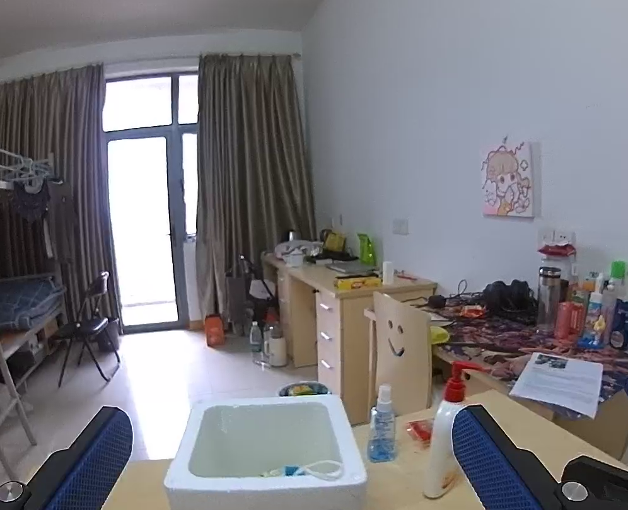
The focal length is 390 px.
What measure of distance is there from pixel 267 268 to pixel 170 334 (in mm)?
1149

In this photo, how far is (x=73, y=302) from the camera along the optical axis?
10.214 ft

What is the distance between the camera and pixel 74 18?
2.54 metres

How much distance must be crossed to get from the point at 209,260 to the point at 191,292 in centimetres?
40.7

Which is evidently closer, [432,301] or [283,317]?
[432,301]

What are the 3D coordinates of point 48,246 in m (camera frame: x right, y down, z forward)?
(-2.187, -0.128, 2.684)

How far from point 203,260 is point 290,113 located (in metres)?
1.68

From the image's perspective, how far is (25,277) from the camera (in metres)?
2.83

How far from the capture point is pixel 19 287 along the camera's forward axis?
2.64m

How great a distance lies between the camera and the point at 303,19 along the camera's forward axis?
11.255 ft

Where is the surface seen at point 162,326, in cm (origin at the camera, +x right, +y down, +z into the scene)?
(-149.6, 69.0, 360.2)

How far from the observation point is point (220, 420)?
0.42 m

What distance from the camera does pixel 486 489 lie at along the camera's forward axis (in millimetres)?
79

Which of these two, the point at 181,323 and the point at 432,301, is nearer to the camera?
the point at 432,301

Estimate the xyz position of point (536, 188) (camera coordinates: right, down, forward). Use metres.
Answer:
(0.840, -0.267, 1.281)

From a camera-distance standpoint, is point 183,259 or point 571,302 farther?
point 183,259

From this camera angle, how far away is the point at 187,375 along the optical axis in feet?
8.43

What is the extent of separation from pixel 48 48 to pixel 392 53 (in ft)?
10.96

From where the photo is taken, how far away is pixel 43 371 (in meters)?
2.45

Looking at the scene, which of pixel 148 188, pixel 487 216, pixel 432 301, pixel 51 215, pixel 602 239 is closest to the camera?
pixel 602 239

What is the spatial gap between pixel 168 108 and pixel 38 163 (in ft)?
4.71

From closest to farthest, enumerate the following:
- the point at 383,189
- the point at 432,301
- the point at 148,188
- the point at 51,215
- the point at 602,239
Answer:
the point at 602,239
the point at 432,301
the point at 383,189
the point at 51,215
the point at 148,188

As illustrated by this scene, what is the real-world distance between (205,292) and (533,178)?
3.01 meters
